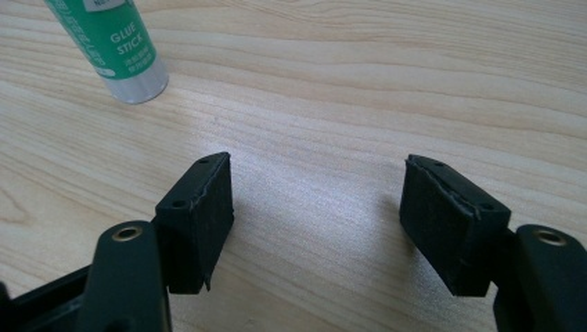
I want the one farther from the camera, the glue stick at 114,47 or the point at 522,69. the point at 522,69
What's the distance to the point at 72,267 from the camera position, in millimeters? 97 mm
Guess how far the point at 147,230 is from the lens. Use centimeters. 6.3 cm
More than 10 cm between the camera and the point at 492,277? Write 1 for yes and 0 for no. 0
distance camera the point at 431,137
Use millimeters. 123 mm
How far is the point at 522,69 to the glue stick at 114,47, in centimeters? 17.7 cm
